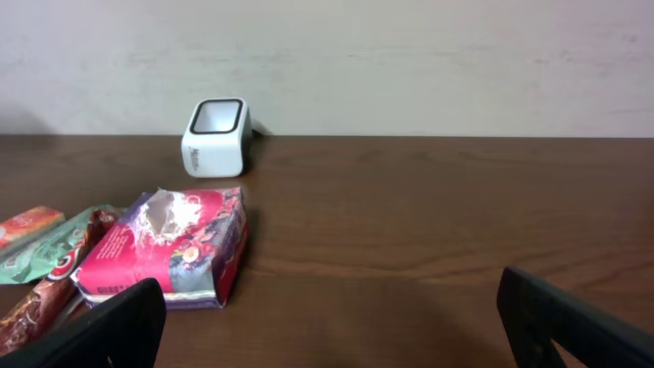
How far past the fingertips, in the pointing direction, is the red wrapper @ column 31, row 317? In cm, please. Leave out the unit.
12.2
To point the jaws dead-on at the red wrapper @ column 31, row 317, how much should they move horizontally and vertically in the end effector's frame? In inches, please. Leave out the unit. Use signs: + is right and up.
(-9.3, -5.4)
